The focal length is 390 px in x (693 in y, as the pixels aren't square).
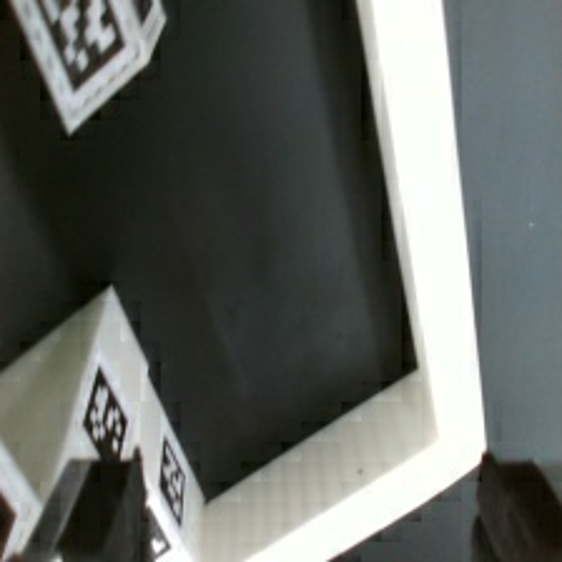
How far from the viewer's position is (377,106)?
0.161m

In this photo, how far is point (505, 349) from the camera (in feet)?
0.702

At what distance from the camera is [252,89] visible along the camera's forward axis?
0.161m

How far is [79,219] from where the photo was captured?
172mm

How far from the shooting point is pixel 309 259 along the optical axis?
187 mm

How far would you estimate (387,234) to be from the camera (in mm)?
186

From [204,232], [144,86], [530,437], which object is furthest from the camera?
[530,437]

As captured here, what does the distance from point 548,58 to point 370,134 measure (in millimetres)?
77

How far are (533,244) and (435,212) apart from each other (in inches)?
3.13

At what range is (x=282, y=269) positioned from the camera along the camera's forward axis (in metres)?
0.188

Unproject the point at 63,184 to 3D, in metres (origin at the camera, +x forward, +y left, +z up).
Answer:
(0.167, 0.093, 0.022)

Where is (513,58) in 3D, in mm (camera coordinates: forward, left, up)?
(166, -95, 51)

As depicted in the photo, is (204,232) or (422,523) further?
(422,523)

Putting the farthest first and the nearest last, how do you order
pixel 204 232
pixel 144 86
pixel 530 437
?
1. pixel 530 437
2. pixel 204 232
3. pixel 144 86

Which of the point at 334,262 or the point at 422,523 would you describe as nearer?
the point at 334,262

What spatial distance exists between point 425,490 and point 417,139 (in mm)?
105

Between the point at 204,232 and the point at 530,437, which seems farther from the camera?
the point at 530,437

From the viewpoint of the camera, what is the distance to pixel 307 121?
16.7 cm

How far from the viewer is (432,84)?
0.441 ft

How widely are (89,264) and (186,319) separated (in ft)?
0.148

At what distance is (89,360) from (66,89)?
2.48 inches

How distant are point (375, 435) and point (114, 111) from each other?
0.486 ft

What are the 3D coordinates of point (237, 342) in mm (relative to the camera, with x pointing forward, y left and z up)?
(198, 24, -19)
